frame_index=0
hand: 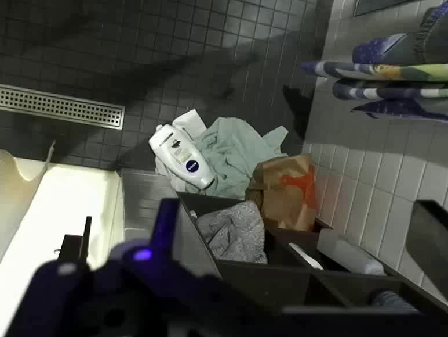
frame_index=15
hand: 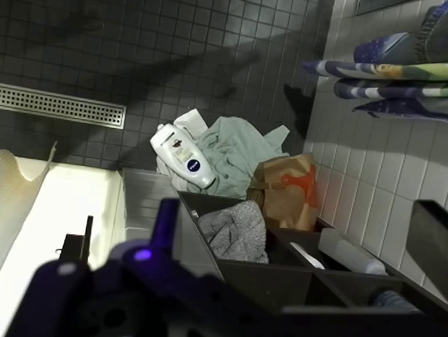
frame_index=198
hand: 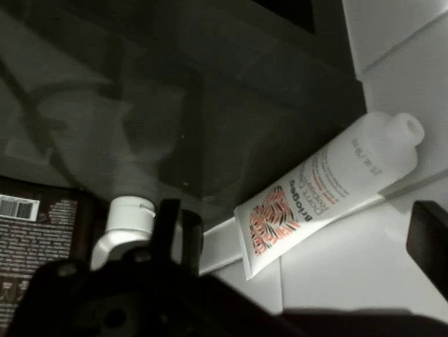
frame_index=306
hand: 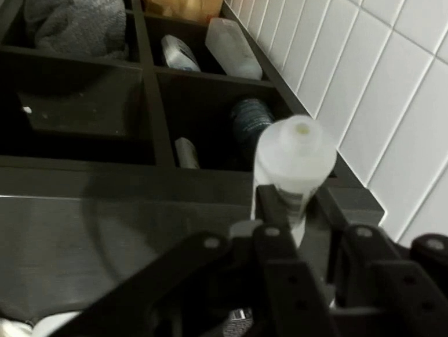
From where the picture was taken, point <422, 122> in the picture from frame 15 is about 94 cm away.
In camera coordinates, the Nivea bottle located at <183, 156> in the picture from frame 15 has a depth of 132 cm.
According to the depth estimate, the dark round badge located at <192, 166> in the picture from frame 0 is 134 cm from the camera.
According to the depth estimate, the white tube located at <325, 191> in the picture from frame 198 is 19 cm from the camera.
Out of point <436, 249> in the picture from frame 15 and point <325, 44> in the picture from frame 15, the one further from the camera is point <325, 44> in the picture from frame 15.
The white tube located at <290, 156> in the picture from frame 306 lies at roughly 15 cm from the camera.
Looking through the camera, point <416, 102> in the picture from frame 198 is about 19 cm away.
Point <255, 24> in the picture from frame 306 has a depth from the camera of 84 cm.
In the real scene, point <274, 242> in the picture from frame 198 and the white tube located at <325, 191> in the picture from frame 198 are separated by 5 cm, point to point.
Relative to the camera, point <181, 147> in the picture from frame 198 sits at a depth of 21 cm.
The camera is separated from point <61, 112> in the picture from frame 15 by 126 cm.
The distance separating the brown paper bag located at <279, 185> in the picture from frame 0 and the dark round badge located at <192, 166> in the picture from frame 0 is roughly 29 cm.
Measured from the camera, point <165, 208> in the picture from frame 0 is 15 cm away.
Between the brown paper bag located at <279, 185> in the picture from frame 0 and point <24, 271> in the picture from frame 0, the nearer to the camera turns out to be point <24, 271> in the picture from frame 0.
